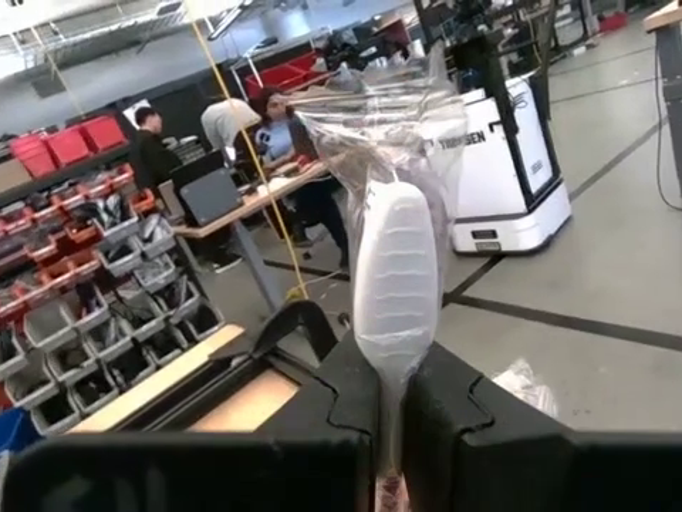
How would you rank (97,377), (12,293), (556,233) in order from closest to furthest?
(12,293) → (97,377) → (556,233)

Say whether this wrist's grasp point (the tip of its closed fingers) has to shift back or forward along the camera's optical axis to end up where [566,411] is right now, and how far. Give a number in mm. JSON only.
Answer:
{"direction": "forward", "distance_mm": 1229}

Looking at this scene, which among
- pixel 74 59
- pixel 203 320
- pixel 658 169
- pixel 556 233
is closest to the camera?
pixel 203 320

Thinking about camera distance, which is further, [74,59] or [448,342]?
[74,59]

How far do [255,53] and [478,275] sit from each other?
365.9cm

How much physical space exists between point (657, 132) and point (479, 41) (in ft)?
6.181

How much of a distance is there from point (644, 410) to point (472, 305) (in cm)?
85.8

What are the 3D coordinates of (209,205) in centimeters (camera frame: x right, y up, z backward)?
(-57.8, 22.1, -200.1)

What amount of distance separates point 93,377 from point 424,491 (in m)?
2.117

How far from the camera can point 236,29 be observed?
4.705 m

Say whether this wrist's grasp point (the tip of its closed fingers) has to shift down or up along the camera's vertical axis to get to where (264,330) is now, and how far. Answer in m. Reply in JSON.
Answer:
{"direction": "down", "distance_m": 0.064}

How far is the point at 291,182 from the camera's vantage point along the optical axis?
7.109 ft

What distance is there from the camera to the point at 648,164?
2.608m

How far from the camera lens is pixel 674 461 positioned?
3.5 cm

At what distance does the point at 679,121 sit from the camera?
2.062 meters

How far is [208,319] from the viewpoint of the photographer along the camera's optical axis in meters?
2.119

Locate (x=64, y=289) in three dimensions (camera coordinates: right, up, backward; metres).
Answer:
(-1.115, -0.135, -1.817)

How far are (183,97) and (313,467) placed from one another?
4.887 meters

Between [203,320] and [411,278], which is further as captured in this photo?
[203,320]

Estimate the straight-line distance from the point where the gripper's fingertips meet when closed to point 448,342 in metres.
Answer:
1.840

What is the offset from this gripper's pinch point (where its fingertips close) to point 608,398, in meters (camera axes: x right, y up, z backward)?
(0.757, -0.390, -1.208)

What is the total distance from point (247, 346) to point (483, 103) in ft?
6.038

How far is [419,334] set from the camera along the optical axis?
80mm

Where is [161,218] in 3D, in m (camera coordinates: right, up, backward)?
(-0.776, 0.162, -1.959)

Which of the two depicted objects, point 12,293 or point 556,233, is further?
point 556,233

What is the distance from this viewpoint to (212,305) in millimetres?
2169

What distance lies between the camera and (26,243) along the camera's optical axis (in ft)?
5.754
